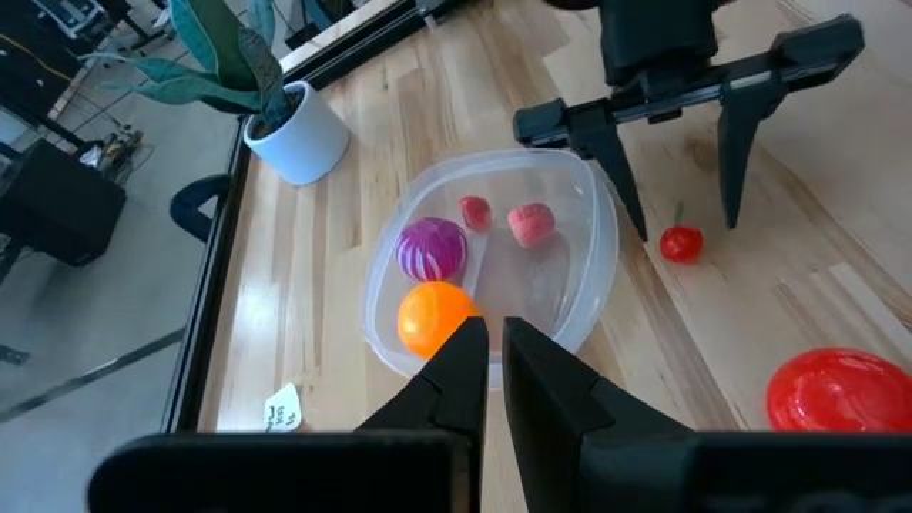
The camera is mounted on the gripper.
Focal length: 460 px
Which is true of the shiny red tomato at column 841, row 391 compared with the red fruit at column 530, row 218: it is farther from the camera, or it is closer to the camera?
Closer
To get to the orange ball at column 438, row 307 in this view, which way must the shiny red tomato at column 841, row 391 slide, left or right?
Left
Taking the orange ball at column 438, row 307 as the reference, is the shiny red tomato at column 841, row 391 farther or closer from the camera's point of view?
Closer
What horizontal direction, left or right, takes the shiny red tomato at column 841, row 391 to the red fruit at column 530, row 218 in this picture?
Left
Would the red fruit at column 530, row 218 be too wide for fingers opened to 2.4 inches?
No
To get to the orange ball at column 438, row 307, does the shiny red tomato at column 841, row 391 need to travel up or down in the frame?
Up
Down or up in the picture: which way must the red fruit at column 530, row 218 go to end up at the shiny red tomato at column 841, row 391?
Down
